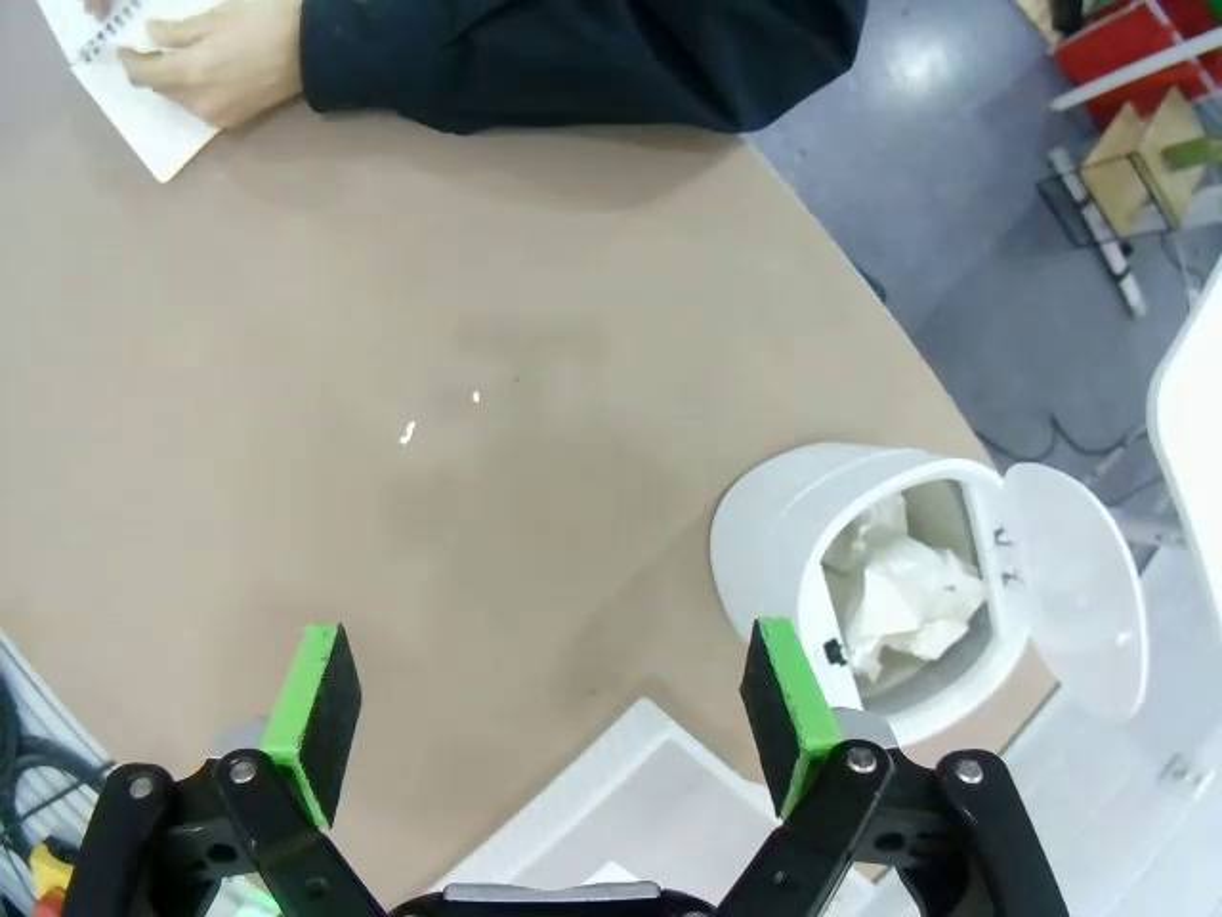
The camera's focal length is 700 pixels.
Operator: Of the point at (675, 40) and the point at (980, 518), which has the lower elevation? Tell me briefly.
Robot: It's the point at (675, 40).
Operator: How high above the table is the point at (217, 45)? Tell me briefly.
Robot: It's 5.2cm up.
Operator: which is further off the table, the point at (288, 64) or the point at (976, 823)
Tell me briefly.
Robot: It's the point at (976, 823).
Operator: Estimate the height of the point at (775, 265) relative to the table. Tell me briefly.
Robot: It's 0.0cm up.
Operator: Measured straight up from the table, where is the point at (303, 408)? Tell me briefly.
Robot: It's 0.0cm up.
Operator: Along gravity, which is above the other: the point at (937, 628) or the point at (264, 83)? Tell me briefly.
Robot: The point at (937, 628) is higher.
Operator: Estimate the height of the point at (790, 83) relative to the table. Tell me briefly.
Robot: Its height is 6.5cm.
